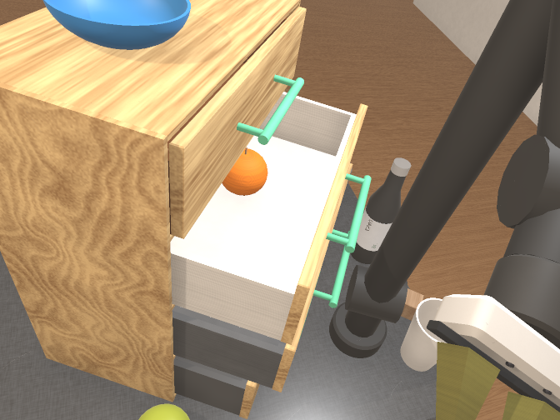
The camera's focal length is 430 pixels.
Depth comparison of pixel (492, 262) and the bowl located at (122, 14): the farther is pixel (492, 262).
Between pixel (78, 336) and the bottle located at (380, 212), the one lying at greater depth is the bottle located at (380, 212).
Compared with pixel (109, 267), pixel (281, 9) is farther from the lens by 10.3 centimeters.
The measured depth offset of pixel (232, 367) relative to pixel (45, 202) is 12.1 centimeters.
